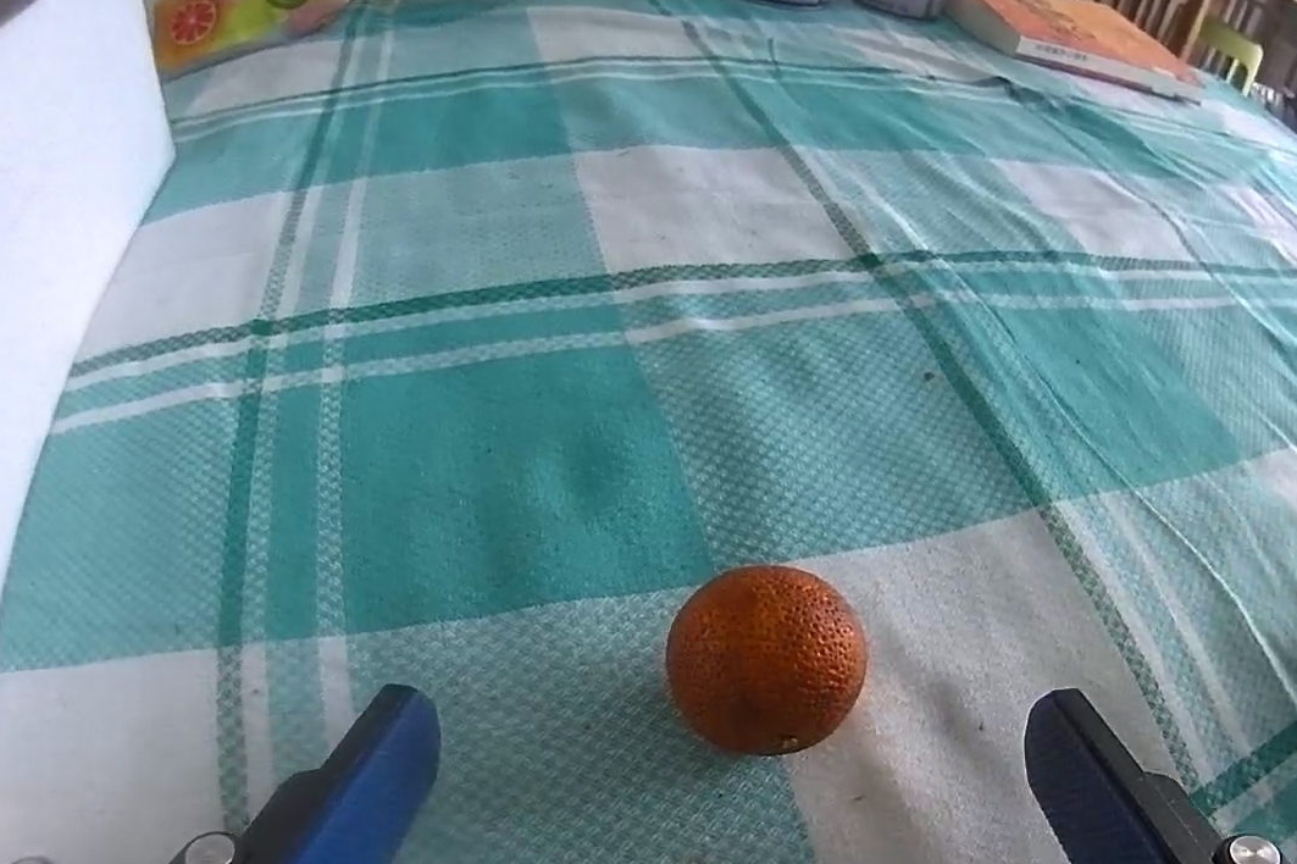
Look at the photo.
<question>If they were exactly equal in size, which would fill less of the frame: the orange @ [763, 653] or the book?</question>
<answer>the book</answer>
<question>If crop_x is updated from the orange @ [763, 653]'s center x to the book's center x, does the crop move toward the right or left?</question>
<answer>right</answer>
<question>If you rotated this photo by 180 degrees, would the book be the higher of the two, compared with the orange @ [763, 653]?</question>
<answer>no</answer>
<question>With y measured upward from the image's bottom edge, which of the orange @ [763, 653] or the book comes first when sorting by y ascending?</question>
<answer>the orange</answer>
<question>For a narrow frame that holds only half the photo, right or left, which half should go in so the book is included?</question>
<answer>right</answer>
